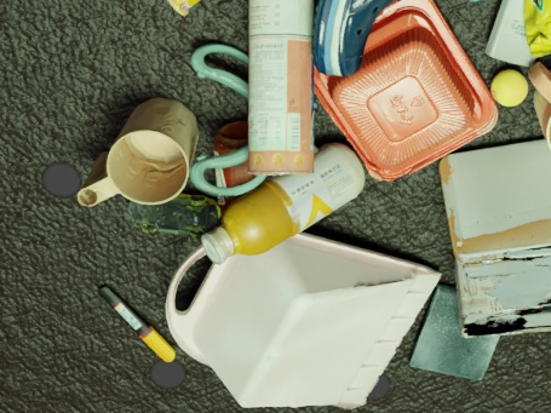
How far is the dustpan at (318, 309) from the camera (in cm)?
128.3
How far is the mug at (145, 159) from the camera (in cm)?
118.8
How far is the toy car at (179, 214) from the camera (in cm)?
125.4
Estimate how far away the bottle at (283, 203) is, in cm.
119.0
